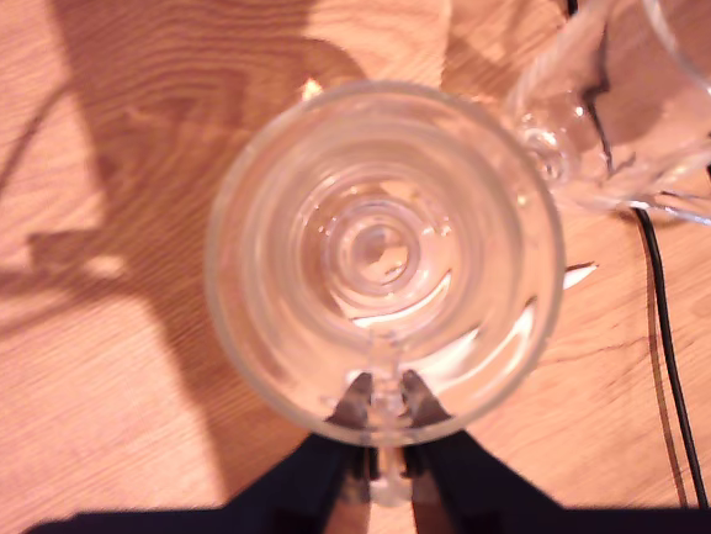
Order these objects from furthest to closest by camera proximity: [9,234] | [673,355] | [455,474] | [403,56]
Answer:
1. [673,355]
2. [403,56]
3. [9,234]
4. [455,474]

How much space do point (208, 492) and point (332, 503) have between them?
7.06 inches

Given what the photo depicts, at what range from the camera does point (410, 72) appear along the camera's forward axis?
242mm

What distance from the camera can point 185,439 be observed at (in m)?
0.24

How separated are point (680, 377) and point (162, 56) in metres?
0.28

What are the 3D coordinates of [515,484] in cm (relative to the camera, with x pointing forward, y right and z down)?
(8.3, 2.4, 3.3)

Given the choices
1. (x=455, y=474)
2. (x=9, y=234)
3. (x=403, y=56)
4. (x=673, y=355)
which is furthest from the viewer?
(x=673, y=355)

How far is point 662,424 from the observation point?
27.5 centimetres

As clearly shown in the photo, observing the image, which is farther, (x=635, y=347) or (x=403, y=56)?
(x=635, y=347)

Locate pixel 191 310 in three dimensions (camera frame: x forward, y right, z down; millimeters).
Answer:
(233, -68, 18)

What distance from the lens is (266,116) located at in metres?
0.23

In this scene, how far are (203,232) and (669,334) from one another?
0.728 feet

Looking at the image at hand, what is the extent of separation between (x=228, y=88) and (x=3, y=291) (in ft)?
0.39

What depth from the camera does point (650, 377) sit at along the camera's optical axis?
0.27m

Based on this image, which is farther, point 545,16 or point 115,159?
point 545,16

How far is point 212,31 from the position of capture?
0.748 ft

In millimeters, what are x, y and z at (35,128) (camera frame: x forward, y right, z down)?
(220, -122, -53)

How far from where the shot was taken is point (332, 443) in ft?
0.32

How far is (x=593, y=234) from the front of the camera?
0.26 m

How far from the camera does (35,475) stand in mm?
227

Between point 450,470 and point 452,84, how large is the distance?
195 millimetres

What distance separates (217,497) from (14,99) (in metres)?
0.18

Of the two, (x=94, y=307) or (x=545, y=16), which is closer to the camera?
(x=94, y=307)
